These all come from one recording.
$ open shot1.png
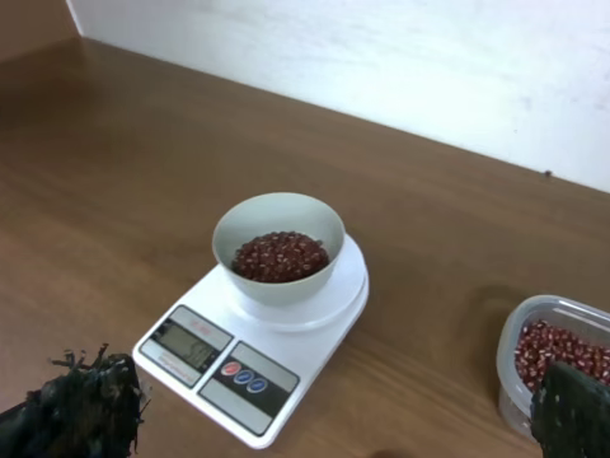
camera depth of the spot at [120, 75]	32.9 in.
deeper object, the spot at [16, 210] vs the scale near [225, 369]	The spot at [16, 210].
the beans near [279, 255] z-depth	16.2 in.
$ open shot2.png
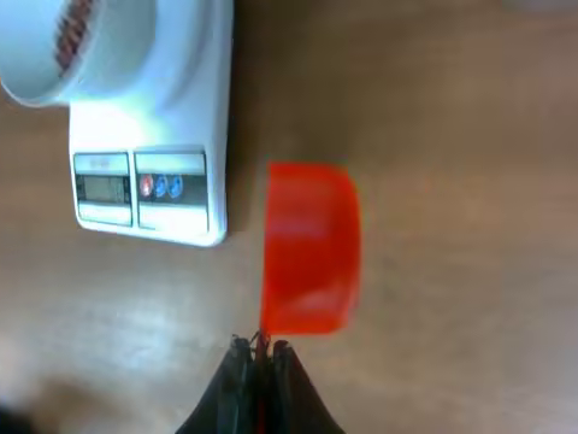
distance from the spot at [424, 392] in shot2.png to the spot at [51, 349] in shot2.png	13.8 in.
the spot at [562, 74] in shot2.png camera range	6.9 in.
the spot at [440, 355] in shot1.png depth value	15.1 in.
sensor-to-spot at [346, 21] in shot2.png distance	8.7 in.
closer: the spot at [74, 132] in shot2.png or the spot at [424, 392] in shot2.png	The spot at [424, 392] in shot2.png.
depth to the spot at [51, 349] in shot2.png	14.7 in.
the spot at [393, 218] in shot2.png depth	8.3 in.
